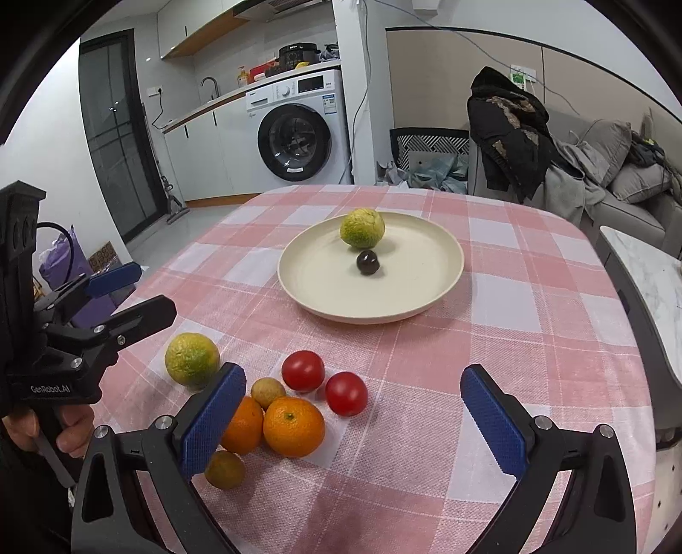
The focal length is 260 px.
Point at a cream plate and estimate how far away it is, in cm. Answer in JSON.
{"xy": [398, 287], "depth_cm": 27.1}
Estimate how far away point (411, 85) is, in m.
1.506
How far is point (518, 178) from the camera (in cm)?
80.9
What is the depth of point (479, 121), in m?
0.786
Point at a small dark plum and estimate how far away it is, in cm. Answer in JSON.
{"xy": [368, 261], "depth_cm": 28.1}
